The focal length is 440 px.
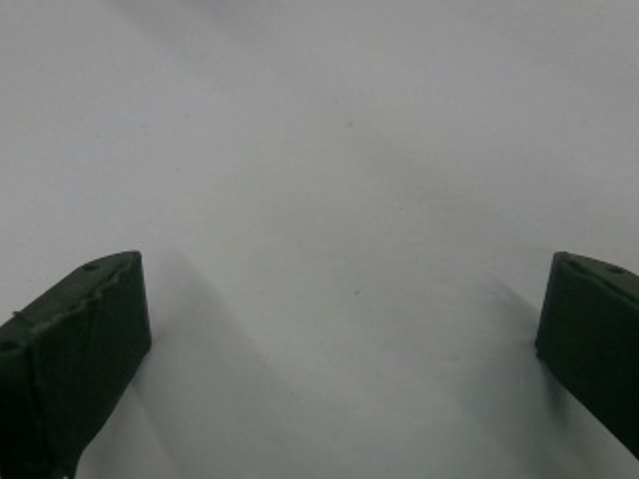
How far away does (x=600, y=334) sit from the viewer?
0.070 meters

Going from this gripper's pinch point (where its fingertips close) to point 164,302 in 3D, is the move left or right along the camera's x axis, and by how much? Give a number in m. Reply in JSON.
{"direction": "left", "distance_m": 0.042}

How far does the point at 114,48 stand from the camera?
0.468 ft

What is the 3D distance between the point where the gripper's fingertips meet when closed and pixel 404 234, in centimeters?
2.0

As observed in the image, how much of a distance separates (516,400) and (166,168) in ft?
0.348

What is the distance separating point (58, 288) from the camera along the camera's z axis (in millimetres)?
69

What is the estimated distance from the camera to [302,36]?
0.483 feet

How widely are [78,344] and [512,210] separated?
10.6 centimetres

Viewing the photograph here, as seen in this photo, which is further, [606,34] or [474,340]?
[606,34]

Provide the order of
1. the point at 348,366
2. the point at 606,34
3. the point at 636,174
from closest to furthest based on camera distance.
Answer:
the point at 348,366 < the point at 636,174 < the point at 606,34

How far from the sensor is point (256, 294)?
0.106 meters

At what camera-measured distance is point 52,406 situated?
5.9 centimetres

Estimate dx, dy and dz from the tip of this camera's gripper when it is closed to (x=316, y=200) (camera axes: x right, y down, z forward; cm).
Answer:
(-0.5, -1.7, 0.6)

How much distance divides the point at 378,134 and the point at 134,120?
0.074 m

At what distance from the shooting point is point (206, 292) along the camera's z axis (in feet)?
0.348

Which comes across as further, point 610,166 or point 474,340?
point 610,166

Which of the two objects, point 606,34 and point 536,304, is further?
point 606,34

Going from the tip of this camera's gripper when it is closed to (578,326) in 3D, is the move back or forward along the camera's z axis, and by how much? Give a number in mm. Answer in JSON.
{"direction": "back", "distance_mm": 37}

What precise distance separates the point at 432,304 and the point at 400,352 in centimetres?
1.4

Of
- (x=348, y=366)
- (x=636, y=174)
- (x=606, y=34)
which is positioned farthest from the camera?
(x=606, y=34)

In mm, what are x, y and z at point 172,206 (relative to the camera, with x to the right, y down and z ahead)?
(-40, -9, 116)

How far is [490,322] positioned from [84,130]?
12.5 centimetres

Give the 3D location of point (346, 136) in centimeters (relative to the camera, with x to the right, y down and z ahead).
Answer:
(0.8, -3.0, 12.9)

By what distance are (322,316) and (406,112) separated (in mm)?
69

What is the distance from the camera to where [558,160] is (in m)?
0.126

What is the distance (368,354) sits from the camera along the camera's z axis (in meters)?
0.101

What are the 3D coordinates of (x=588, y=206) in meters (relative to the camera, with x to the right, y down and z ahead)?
(0.072, -0.009, 0.120)
